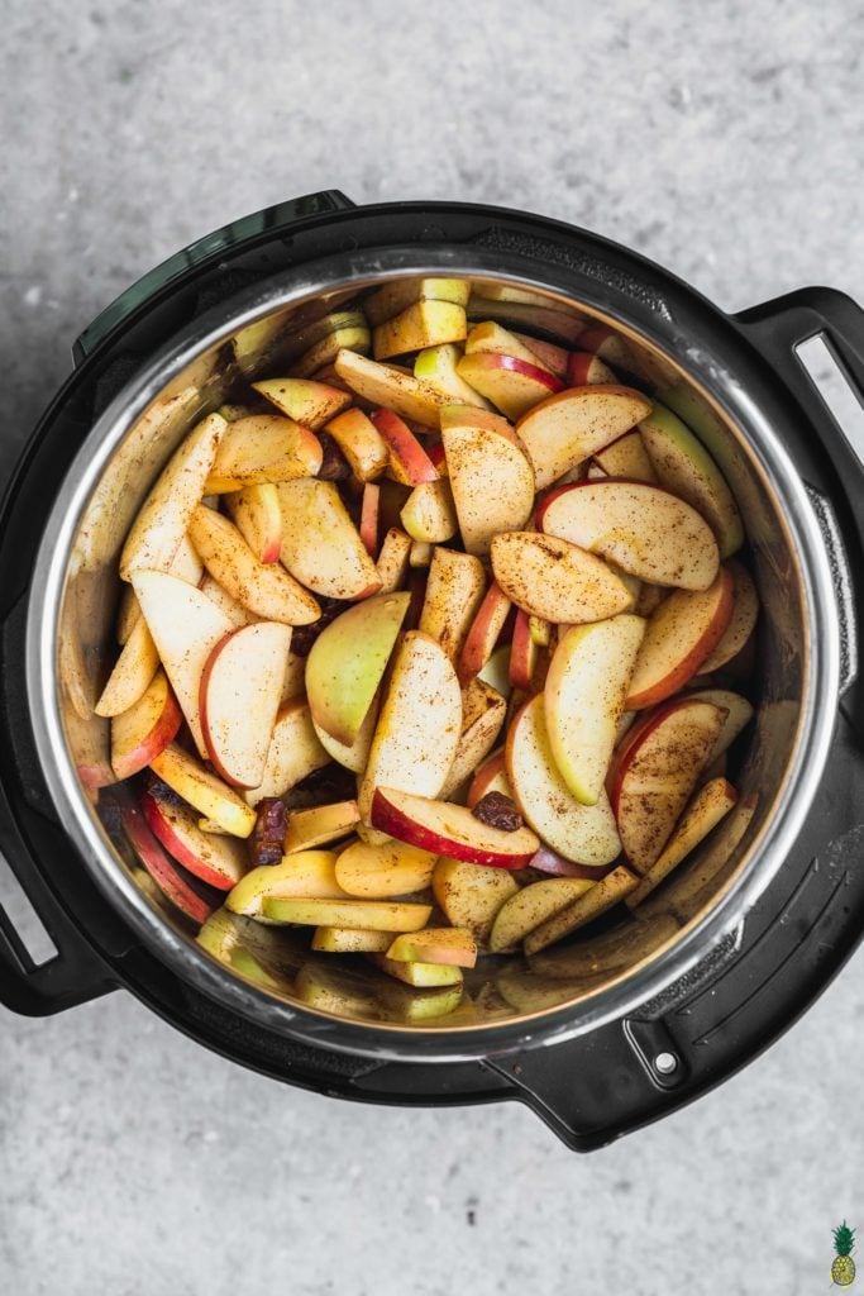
- Determine whether the stainless steel inner pot at (493, 985) is wider than 6 inches.
- Yes
- Set the gripper width for the apple slice at (415, 723): how wide is it, in inches?
- About 1.0 inches
- How wide must the gripper open to fit around the pot rim at (758, 851), in inches?
- About 9.1 inches
- What does the apple slice at (415, 723) measure lengthwise, in inches?
- About 2.4 inches
- Please work out how wide the pile of apple slices at (433, 637) is. Measure in inches.
- About 8.1 inches
- Can you tell how far the stainless steel inner pot at (493, 985) is from the camera, in inches?
- About 21.7 inches
- The pile of apple slices at (433, 637) — depth, in inches?
- About 22.3 inches
